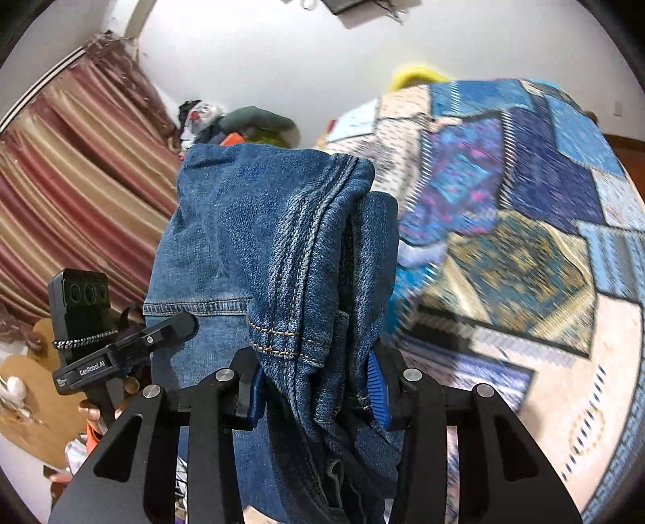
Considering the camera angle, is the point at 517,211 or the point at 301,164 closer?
the point at 301,164

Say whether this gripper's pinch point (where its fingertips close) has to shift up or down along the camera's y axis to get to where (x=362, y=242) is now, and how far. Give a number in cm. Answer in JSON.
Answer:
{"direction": "up", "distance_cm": 4.6}

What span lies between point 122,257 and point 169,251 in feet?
5.260

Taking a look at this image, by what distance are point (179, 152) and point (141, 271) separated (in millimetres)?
939

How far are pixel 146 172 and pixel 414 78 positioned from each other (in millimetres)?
1740

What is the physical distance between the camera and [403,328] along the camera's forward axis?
259 millimetres

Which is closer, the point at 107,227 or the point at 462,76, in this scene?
the point at 462,76

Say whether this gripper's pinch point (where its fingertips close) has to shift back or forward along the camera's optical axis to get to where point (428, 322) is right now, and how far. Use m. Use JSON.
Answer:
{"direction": "forward", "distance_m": 0.111}

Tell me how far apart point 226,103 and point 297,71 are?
2.063 feet

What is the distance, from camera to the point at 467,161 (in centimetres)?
33.2

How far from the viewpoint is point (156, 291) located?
0.147 meters

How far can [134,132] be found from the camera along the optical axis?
1234mm

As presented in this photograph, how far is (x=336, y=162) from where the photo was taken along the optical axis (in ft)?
0.336

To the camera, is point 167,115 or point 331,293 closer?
point 331,293

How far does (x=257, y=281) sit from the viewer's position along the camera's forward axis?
0.310ft

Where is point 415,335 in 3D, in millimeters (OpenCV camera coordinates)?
(109, 74, 245)

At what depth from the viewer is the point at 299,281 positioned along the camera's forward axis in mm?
87

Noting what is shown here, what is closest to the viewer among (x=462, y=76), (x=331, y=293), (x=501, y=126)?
(x=331, y=293)

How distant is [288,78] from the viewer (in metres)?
1.145

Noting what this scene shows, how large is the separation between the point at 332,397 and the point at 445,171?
413 millimetres

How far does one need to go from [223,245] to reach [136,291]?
1.699 m

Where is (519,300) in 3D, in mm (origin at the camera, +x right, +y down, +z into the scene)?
(195, 33, 177)

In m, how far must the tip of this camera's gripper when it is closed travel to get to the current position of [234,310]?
0.046

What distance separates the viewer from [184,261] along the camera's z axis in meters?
0.144

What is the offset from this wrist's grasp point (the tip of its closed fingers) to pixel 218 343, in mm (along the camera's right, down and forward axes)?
(-55, 7, 0)

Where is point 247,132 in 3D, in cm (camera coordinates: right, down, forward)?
(-40.2, -80.8, 130.1)

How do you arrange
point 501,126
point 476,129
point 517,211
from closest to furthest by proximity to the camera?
point 517,211 → point 501,126 → point 476,129
